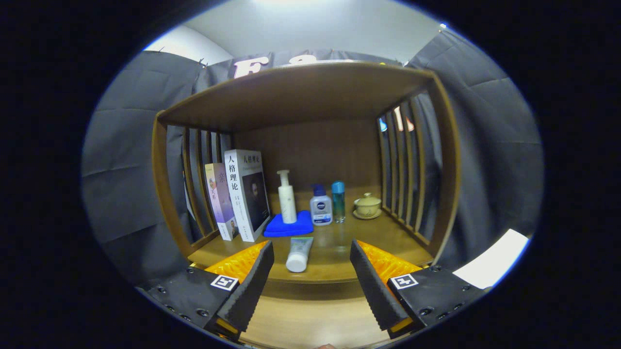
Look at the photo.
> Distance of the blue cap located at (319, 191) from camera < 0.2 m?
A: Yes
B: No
B
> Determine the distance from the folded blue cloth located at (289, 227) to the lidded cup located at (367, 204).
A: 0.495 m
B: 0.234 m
B
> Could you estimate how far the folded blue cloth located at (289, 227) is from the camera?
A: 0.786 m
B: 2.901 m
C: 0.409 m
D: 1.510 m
C
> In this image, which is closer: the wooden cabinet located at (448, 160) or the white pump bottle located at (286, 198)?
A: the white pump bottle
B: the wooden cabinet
B
